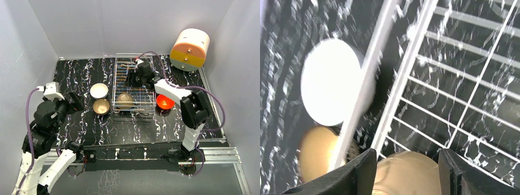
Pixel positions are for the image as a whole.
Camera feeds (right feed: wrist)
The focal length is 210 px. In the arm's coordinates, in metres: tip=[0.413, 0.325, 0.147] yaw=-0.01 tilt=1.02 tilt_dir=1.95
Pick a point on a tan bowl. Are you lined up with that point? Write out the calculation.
Tan bowl: at (406, 158)
Where the gripper would land if lowered straight down: (464, 144)
Gap right in the image ≈ -0.040 m
Gap up in the image ≈ -0.012 m
Image right, in the arm's axes = (cos(yaw), sin(yaw)) = (cos(-0.01), sin(-0.01)) = (1.000, -0.010)
Image up, in the arm's axes = (-sin(yaw), cos(yaw)) = (0.010, 1.000)
Move = gap right × image right + gap up × image up = -0.040 × (1.000, -0.010) + (-0.012) × (0.010, 1.000) = (-0.040, -0.012) m
Goal = tip + move = (0.413, 0.325) + (-0.040, -0.012) = (0.373, 0.313) m
Distance to move = √((-0.040)² + (-0.012)²) = 0.042 m
Lined up (within 0.02 m)? 0.042 ≥ 0.02, so no
